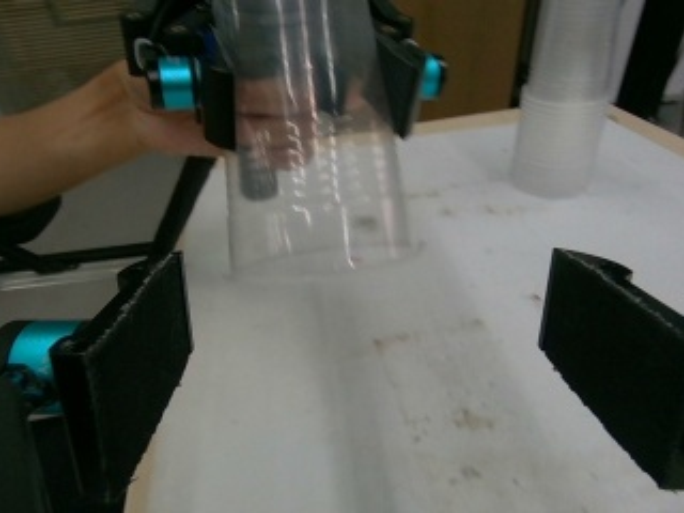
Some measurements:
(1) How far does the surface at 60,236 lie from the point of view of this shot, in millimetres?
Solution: 1694 millimetres
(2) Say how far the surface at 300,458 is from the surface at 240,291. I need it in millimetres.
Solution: 149 millimetres
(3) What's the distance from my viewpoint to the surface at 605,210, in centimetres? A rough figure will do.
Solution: 42 centimetres
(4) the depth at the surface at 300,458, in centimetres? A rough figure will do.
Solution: 24 centimetres
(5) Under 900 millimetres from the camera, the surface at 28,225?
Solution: yes
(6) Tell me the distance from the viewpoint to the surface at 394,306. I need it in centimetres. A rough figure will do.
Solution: 33 centimetres
